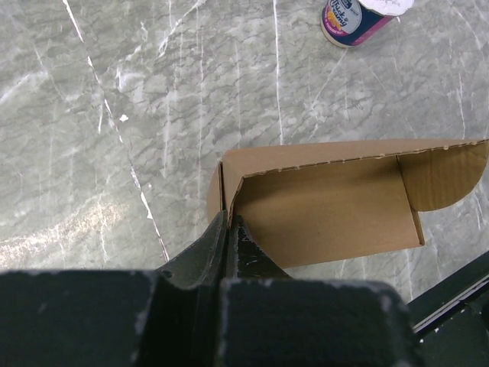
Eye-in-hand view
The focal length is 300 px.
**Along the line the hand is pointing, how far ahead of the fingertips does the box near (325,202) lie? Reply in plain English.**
Along the gripper's pointing direction, the box lies ahead of the fingertips by 1.8 cm.

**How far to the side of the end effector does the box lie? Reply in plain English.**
Centering the tool tip on the box calls for a sideways translation of 5.1 cm right.

